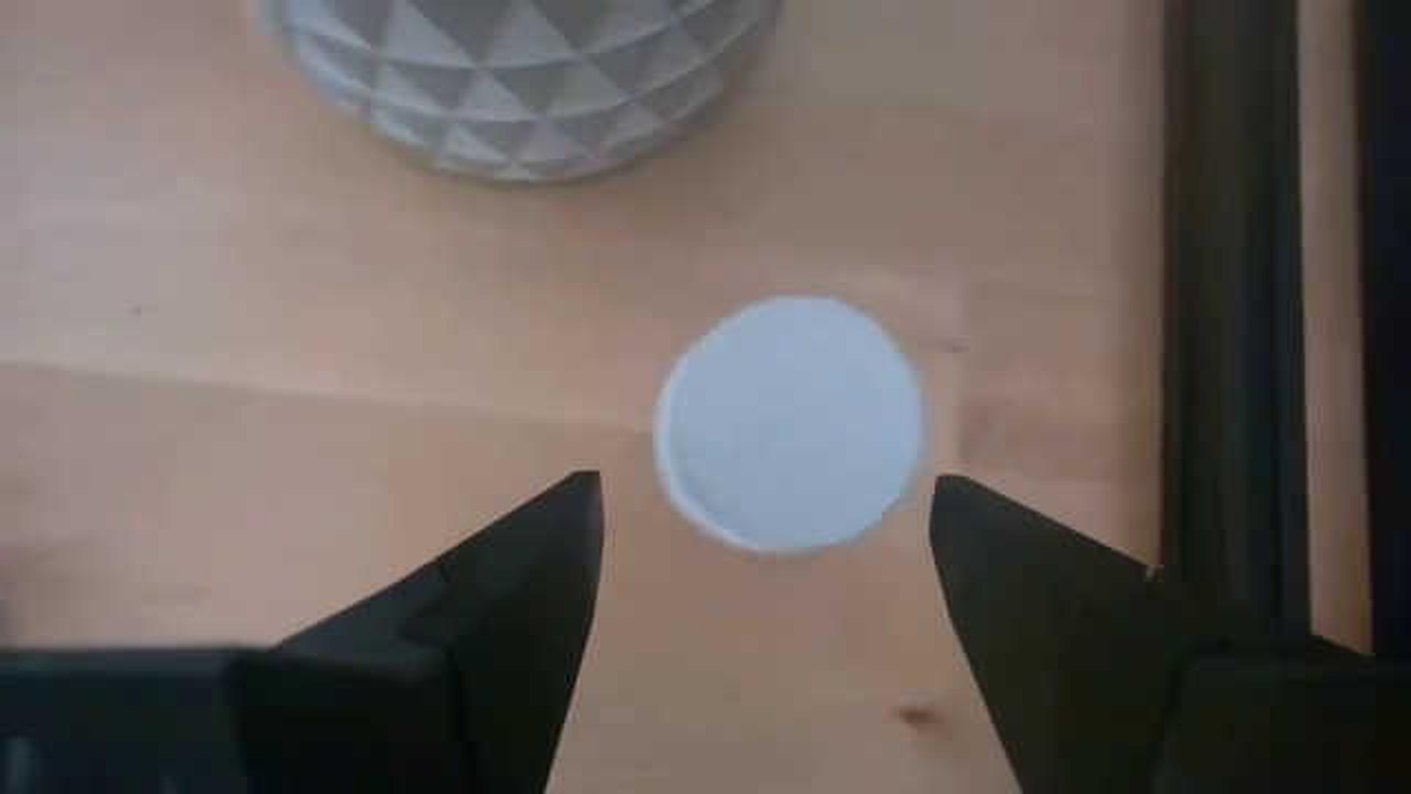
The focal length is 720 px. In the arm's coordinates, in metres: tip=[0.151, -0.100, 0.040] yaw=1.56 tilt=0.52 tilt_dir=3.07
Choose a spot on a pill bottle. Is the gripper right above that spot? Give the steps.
Pill bottle: at (792, 424)
Going straight down, the gripper lands at: (774, 521)
Offset right in the picture ≈ 0.001 m
Offset up in the picture ≈ 0.013 m
Picture right, in the arm's axes = (cos(yaw), sin(yaw)) = (cos(1.56), sin(1.56)) = (0.011, 1.000)
Picture up, in the arm's axes = (-sin(yaw), cos(yaw)) = (-1.000, 0.011)
Move = offset right · picture right + offset up · picture up = 0.001 · (0.011, 1.000) + 0.013 · (-1.000, 0.011) = (-0.013, 0.001) m
New position = tip + move = (0.151, -0.100) + (-0.013, 0.001) = (0.138, -0.099) m
Distance to move = √((-0.013)² + 0.001²) = 0.013 m
Lined up (within 0.02 m)? 0.013 < 0.02, so yes
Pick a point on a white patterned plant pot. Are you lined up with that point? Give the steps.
White patterned plant pot: at (523, 80)
Going straight down, the gripper lands at: (774, 521)
Offset right in the picture ≈ -0.043 m
Offset up in the picture ≈ 0.077 m
Picture right, in the arm's axes = (cos(yaw), sin(yaw)) = (cos(1.56), sin(1.56)) = (0.011, 1.000)
Picture up, in the arm's axes = (-sin(yaw), cos(yaw)) = (-1.000, 0.011)
Move = offset right · picture right + offset up · picture up = -0.043 · (0.011, 1.000) + 0.077 · (-1.000, 0.011) = (-0.077, -0.042) m
New position = tip + move = (0.151, -0.100) + (-0.077, -0.042) = (0.074, -0.142) m
Distance to move = √((-0.077)² + (-0.042)²) = 0.088 m
Lined up (within 0.02 m)? 0.088 ≥ 0.02, so no
